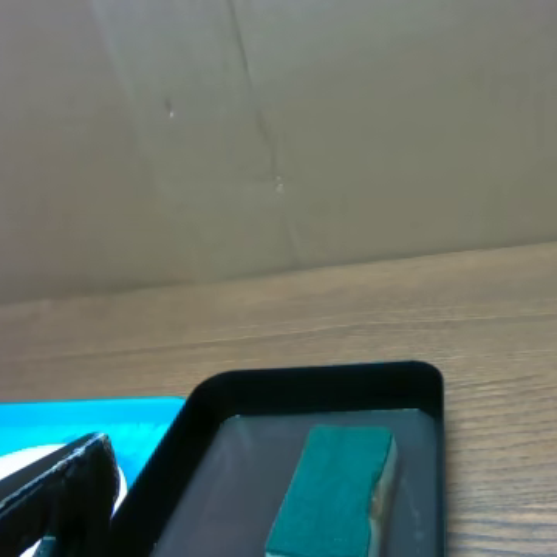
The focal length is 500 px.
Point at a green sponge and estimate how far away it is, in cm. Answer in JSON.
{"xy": [336, 505], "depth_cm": 27.5}
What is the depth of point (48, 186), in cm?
64.8
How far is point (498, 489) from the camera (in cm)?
29.9
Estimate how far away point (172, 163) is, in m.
0.611
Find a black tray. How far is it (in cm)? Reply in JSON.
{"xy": [198, 509], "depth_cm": 32.2}
